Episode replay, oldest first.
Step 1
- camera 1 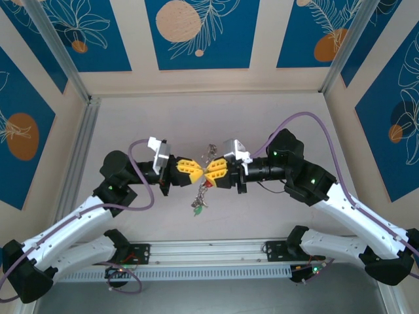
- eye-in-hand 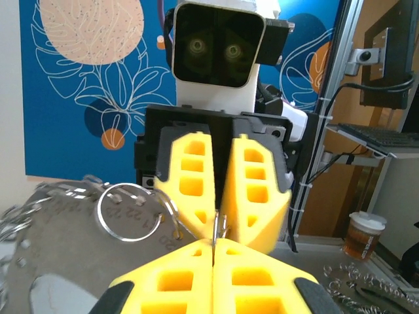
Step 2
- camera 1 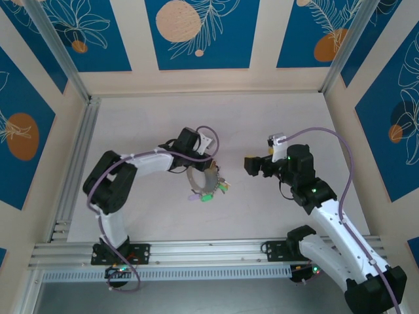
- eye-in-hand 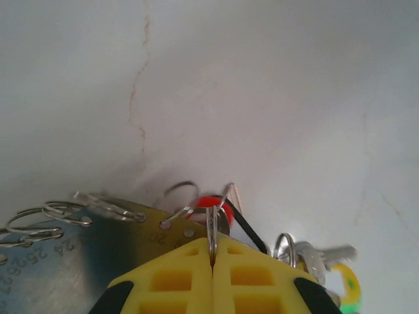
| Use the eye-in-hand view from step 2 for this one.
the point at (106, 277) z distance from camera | 10.8 cm |
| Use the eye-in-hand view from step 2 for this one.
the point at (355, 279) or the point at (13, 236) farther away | the point at (355, 279) |
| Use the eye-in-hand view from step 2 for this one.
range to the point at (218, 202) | 13.7 cm |
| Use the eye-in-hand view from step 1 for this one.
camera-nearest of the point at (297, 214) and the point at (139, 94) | the point at (139, 94) |
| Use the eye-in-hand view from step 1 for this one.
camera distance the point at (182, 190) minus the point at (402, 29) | -42.9 cm |
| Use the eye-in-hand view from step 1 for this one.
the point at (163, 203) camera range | 10.5 cm |
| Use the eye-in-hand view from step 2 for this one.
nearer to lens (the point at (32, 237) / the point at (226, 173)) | the point at (32, 237) |
